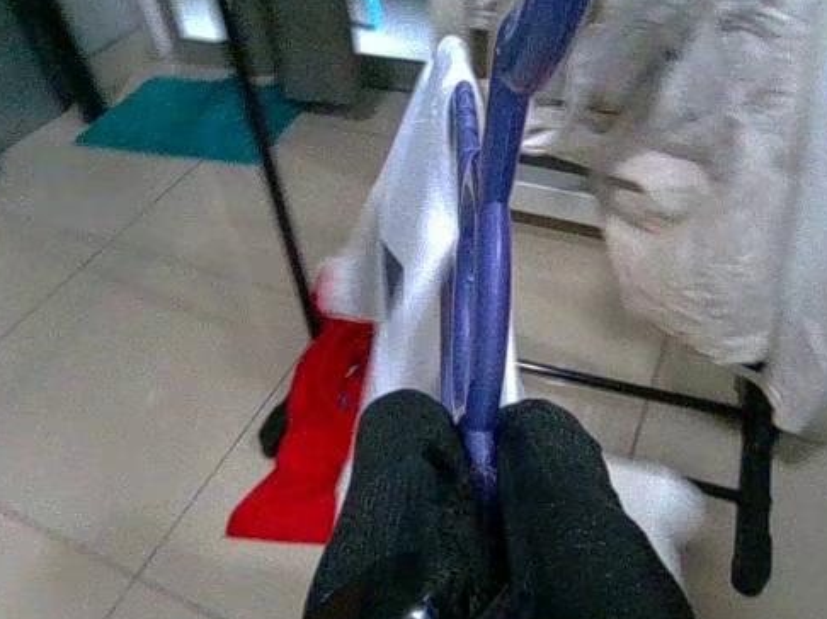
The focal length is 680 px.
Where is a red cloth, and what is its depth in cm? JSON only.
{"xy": [291, 507], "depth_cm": 88.5}
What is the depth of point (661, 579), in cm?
6.2
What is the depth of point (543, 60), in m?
0.074
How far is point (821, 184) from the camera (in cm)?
51.7
